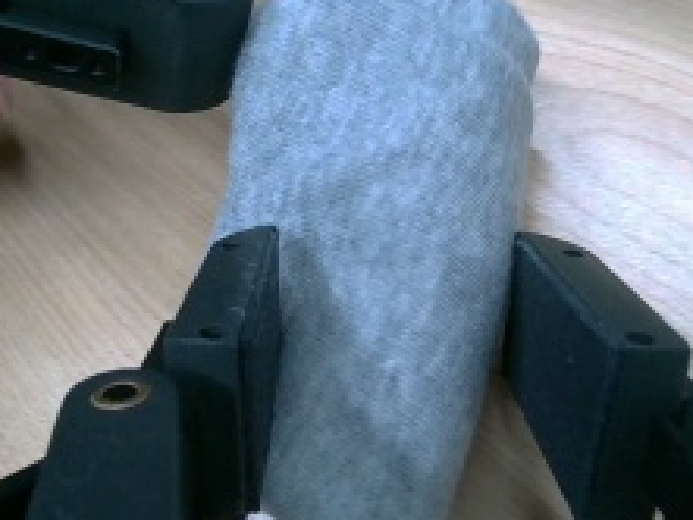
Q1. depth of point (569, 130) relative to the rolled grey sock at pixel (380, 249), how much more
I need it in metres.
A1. Around 0.045 meters

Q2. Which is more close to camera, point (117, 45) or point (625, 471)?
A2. Point (625, 471)

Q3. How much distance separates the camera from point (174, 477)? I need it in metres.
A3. Around 0.055 meters

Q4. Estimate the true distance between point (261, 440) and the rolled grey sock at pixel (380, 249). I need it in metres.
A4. Around 0.027 meters

